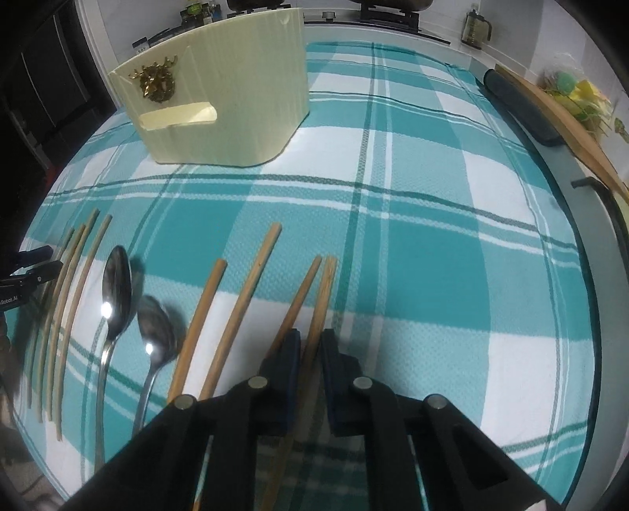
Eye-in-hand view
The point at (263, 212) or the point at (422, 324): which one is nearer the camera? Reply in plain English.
Pretty sure it's the point at (422, 324).
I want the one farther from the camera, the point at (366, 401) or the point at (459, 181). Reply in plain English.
The point at (459, 181) sits farther back.
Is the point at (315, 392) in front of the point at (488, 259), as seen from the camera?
yep
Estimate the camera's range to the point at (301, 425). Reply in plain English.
Approximately 10.6 cm.
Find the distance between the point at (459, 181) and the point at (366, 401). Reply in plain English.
About 19.0 cm apart.
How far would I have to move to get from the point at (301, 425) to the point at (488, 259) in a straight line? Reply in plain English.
Around 16.1 cm, point to point.
